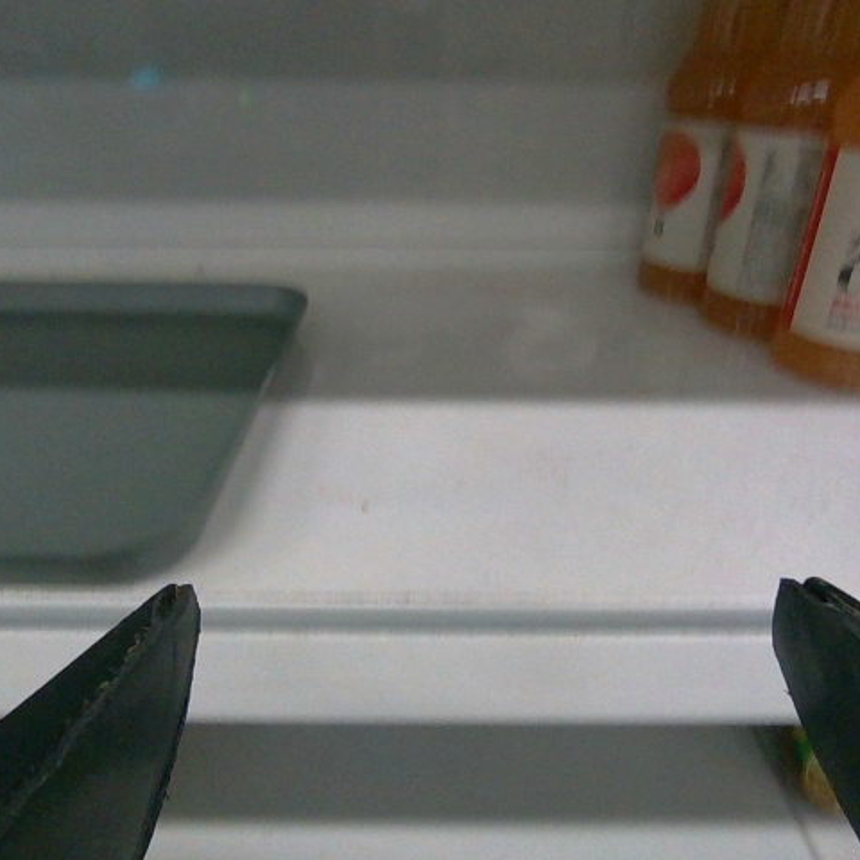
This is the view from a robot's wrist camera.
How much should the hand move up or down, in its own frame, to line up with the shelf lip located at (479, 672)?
0.097 m down.
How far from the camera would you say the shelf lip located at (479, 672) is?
0.215 m.
